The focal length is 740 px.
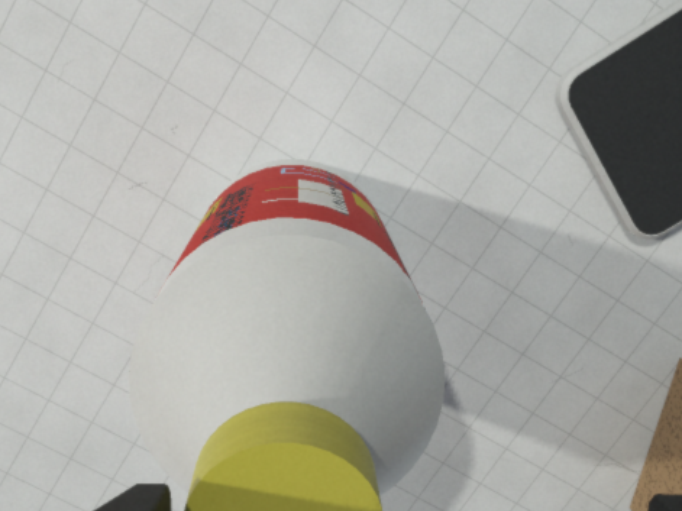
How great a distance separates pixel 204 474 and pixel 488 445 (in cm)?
20.5

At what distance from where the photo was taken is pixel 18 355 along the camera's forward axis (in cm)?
27.0

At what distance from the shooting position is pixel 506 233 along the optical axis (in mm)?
268

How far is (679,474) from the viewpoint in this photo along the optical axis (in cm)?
27.1

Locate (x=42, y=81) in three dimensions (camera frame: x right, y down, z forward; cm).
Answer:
(-10.0, -5.8, 24.5)

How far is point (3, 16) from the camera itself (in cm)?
23.9

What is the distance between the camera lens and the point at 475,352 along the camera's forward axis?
0.279 meters

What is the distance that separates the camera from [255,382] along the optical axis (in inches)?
4.90

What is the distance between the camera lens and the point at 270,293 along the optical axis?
13.7cm

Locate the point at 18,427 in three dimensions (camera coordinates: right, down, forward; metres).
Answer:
(-0.122, 0.065, 0.277)

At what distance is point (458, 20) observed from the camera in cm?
24.8
